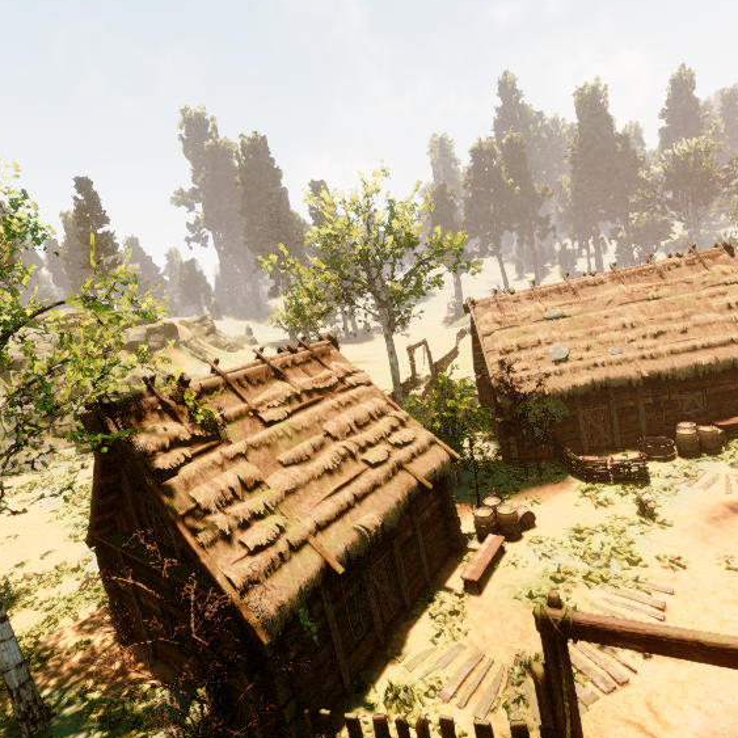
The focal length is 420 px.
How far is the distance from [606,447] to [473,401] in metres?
11.3

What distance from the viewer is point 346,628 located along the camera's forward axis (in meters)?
10.2

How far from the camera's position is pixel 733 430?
62.7 feet

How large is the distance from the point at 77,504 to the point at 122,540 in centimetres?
1652

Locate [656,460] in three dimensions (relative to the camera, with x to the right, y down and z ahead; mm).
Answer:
(11815, 3812, 17852)

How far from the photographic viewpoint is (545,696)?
7031 mm

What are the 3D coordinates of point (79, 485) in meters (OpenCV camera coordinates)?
(-19.18, 7.73, 26.92)

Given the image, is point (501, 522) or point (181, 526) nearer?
point (181, 526)

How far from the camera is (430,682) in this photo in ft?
32.6

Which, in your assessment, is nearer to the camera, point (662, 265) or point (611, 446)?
point (611, 446)

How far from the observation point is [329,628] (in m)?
9.68

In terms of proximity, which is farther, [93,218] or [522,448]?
[93,218]

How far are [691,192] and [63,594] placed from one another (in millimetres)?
96915

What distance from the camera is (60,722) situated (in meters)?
10.6

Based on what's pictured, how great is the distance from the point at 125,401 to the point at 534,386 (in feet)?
54.1

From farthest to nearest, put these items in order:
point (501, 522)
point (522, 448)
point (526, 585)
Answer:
point (522, 448)
point (501, 522)
point (526, 585)

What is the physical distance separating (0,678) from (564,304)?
2642cm

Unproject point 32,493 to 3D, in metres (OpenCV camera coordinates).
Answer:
(-21.81, 8.07, 26.21)

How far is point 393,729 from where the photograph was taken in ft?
29.4

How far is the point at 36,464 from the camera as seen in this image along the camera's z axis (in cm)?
2879

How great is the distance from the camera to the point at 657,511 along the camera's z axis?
48.2 feet

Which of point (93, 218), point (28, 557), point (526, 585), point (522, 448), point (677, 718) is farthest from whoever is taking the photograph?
point (93, 218)

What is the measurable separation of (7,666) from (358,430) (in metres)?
10.7
